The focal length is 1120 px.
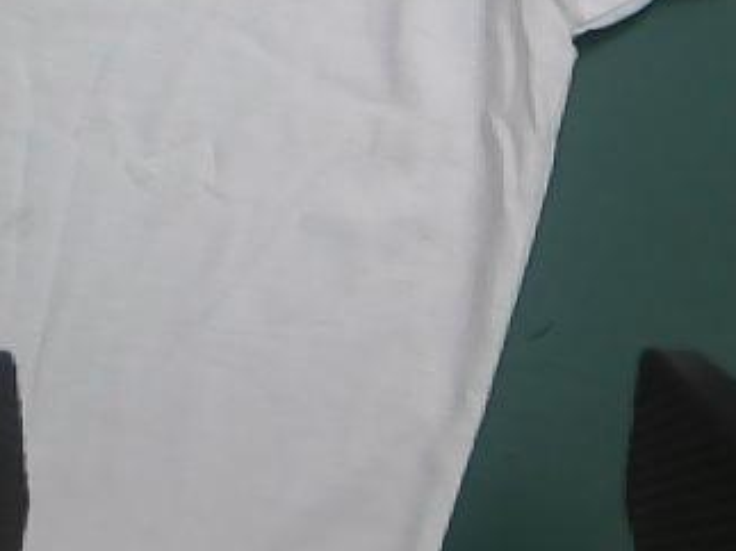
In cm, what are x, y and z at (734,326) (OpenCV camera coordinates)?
(10.8, 1.4, 34.6)

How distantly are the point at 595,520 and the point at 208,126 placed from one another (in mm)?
171

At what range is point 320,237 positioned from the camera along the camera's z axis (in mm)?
361

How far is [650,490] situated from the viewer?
0.120m

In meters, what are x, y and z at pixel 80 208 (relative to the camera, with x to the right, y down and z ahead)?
(-0.095, -0.022, 0.369)

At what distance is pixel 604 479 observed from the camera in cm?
34.0

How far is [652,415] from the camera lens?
0.387ft

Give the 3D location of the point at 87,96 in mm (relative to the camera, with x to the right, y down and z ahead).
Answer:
(-96, -61, 379)

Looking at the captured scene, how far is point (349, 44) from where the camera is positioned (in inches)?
14.78

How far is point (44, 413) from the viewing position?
13.95 inches

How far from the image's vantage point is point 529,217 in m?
0.358

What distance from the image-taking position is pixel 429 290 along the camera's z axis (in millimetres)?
356

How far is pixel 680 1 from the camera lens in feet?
1.210

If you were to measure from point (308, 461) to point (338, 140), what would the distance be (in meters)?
0.102

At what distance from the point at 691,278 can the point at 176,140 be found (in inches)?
6.66

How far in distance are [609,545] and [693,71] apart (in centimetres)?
14.8

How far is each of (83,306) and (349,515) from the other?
10.6cm

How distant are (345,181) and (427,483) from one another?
97 mm
